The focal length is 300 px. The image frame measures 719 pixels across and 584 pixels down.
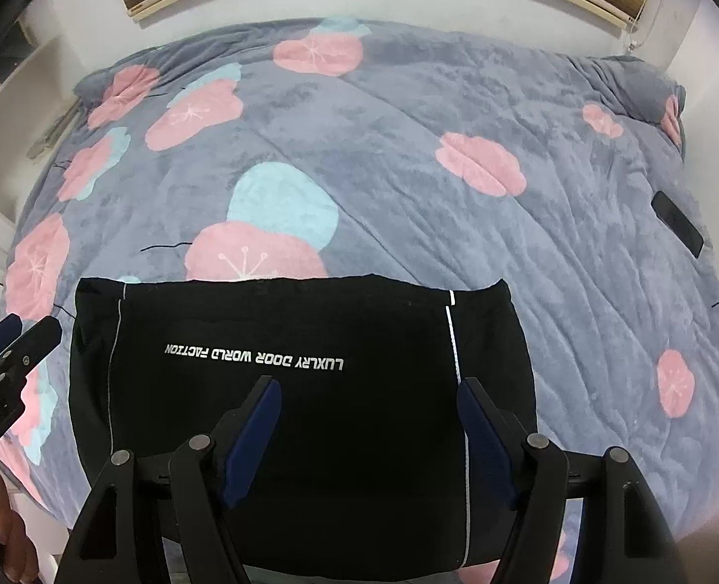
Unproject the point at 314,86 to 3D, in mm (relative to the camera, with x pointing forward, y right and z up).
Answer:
(499, -93, 410)

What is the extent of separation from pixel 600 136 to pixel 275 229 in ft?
2.260

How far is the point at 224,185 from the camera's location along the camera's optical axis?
423 mm

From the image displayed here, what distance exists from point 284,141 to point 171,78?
1.829ft

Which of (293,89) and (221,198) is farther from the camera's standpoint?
(293,89)

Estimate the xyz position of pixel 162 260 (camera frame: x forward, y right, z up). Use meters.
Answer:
(0.383, -0.296, 0.049)

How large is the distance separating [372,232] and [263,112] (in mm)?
342

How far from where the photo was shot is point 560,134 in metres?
0.443

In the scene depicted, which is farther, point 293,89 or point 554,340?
point 293,89

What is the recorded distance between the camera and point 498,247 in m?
0.368

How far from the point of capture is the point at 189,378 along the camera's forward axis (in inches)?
9.93

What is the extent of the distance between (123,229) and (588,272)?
756 mm

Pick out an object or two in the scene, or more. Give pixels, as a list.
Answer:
- black phone (676, 222)

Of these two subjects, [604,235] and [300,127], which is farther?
[300,127]

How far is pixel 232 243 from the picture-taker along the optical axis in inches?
15.25

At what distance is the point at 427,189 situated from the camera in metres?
0.405

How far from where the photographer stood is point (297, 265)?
1.215ft

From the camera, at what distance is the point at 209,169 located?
43.6 centimetres
